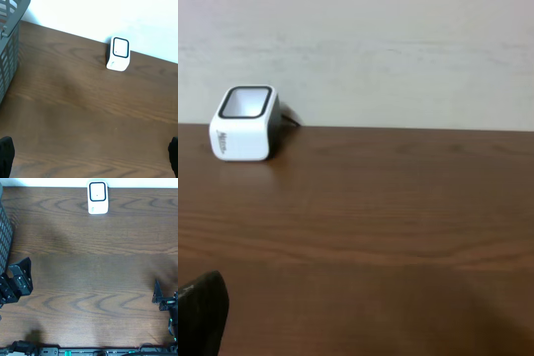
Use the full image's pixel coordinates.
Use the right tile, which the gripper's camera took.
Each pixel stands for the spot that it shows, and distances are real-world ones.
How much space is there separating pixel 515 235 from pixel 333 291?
0.202 m

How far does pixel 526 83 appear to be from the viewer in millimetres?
524

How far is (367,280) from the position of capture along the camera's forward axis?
299 mm

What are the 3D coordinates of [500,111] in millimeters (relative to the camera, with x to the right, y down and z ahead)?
(258, -120, 554)

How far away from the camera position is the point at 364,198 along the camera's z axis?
411 mm

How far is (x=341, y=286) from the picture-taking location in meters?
0.296

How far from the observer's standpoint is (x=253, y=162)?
505mm

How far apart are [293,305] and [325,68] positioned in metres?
0.412

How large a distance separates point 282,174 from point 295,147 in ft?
0.286

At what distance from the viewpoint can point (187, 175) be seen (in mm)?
479

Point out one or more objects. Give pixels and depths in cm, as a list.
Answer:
- white barcode scanner [244,124]: 48.2 cm
- pale wall [386,59]: 54.0 cm

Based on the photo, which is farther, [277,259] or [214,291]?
[277,259]

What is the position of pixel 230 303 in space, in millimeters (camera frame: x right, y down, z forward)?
(-108, 109, 289)

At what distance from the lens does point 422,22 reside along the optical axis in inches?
19.78

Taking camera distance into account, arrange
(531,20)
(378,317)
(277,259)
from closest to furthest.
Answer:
(378,317) → (277,259) → (531,20)

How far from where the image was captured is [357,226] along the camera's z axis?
365 mm

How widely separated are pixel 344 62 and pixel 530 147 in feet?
1.130

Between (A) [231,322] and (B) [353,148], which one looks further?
(B) [353,148]
